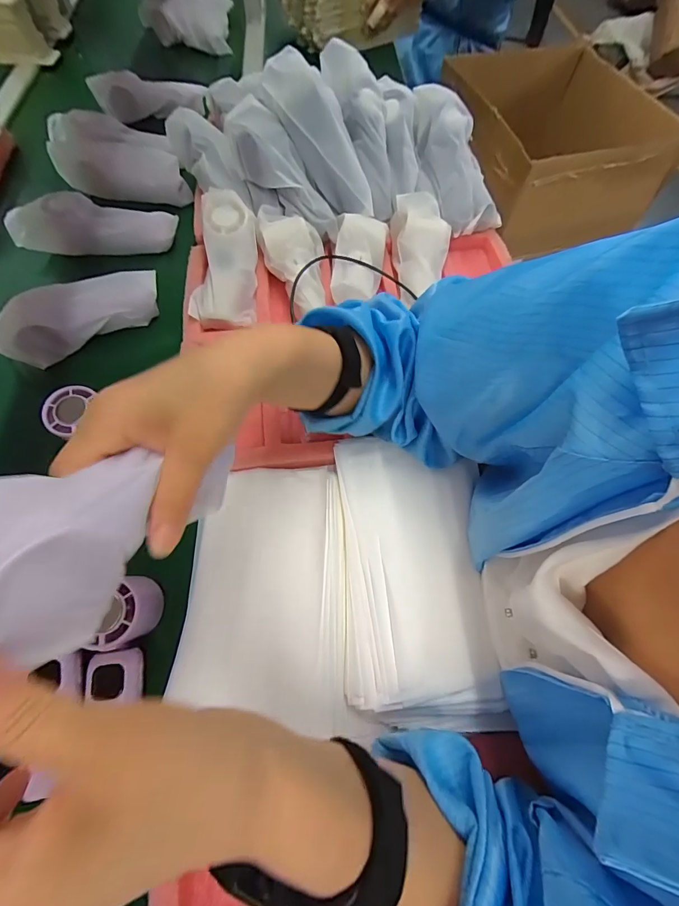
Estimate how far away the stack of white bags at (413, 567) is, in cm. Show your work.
Opposite edges: (391, 444), (404, 727)
Actual size: about 25.3 cm
Size in the image = sqrt((404 - 391)^2 + (727 - 444)^2) = 283 px
Focal length: about 380 px
Depth = focal length * actual size / size in the image = 380 * 25.3 / 283 = 34.0 cm
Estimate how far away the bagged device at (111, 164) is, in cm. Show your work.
Opposite edges: (46, 145), (191, 189)
Actual size: about 23.3 cm
Size in the image = sqrt((191 - 46)^2 + (189 - 145)^2) = 152 px
Depth = focal length * actual size / size in the image = 380 * 23.3 / 152 = 58.2 cm
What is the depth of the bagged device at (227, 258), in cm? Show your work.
Opposite edges: (225, 189), (222, 329)
Actual size: about 16.7 cm
Size in the image = sqrt((225 - 222)^2 + (329 - 189)^2) = 140 px
Depth = focal length * actual size / size in the image = 380 * 16.7 / 140 = 45.3 cm
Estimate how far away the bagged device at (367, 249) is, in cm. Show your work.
Opposite edges: (361, 214), (351, 300)
Actual size: about 10.7 cm
Size in the image = sqrt((361 - 351)^2 + (300 - 214)^2) = 87 px
Depth = focal length * actual size / size in the image = 380 * 10.7 / 87 = 46.7 cm
